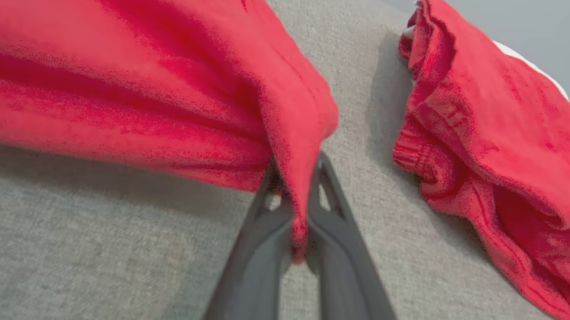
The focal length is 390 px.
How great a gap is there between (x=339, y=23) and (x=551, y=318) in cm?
20.1

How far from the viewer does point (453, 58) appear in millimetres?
152

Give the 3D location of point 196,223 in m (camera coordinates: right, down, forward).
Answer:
(-0.029, 0.021, 0.129)

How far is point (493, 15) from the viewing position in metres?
0.594

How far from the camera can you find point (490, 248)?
168 millimetres

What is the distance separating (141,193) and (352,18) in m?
0.199

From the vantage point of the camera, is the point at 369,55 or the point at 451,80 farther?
the point at 369,55

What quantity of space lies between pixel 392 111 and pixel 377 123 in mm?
18

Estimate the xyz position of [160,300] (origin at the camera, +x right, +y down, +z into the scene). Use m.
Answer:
(-0.036, 0.040, 0.113)

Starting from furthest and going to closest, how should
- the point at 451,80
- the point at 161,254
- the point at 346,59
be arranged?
the point at 346,59, the point at 451,80, the point at 161,254

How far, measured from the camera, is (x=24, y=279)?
0.103m

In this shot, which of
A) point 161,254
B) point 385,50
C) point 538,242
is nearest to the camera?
point 161,254

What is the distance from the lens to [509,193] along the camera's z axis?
16.1 cm

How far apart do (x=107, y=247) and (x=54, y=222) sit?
0.017 m

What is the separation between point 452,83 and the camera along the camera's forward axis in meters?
0.144

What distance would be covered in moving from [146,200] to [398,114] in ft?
0.467

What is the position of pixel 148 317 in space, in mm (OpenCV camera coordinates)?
(-38, 44, 110)

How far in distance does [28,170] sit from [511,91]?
8.89 inches

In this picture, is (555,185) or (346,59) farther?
(346,59)

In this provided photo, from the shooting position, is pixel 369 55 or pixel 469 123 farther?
pixel 369 55

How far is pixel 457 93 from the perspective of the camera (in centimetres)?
14.4

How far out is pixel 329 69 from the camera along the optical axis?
8.18 inches

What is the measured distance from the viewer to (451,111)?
0.485 feet
